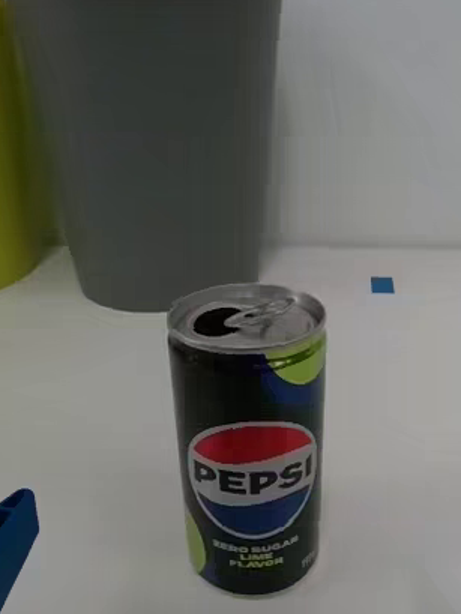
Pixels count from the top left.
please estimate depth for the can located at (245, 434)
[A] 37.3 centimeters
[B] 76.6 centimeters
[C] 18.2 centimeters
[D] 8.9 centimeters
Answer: [C]
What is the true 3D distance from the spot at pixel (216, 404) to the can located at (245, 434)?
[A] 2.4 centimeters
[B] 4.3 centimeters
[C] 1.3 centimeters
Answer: [C]
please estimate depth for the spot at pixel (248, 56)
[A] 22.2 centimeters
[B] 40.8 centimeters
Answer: [B]
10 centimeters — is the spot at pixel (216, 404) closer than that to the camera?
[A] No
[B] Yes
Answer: [A]
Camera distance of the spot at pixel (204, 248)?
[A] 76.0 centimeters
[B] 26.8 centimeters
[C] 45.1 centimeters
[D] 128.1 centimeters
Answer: [C]
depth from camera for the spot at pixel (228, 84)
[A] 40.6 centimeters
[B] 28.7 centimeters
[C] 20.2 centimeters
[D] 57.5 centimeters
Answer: [A]
